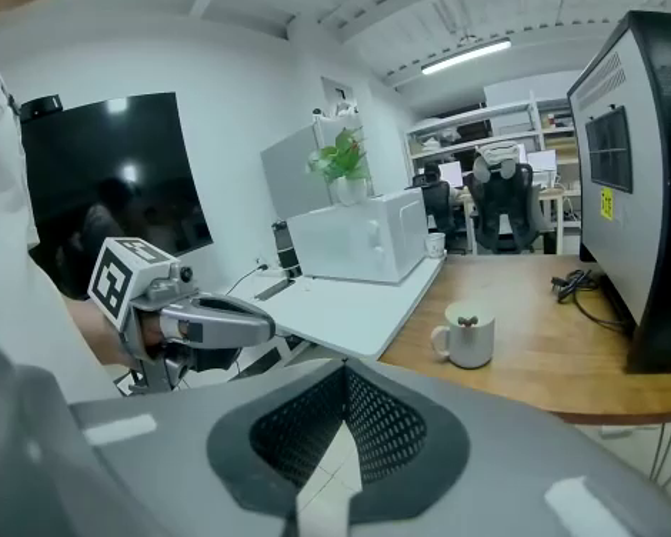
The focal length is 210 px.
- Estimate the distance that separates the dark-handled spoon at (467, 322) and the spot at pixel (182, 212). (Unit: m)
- Straight line: 1.013 metres.
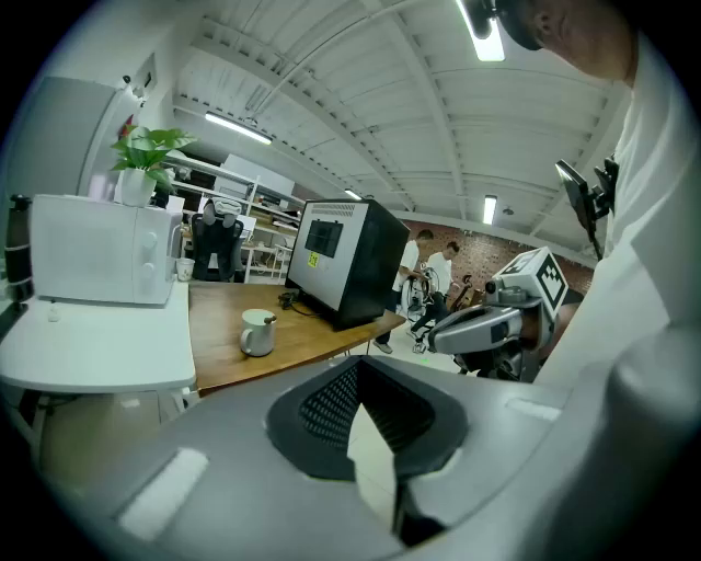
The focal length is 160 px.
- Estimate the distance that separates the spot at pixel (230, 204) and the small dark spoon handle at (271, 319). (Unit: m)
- Straight line: 1.578 metres.
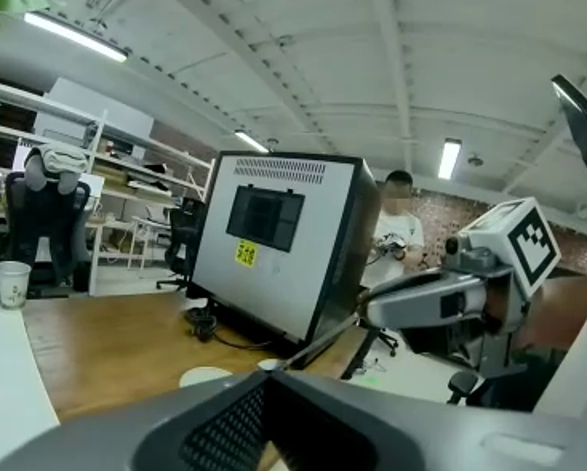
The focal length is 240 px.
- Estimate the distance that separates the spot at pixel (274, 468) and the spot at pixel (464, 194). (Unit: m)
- Straight line: 4.868 metres.
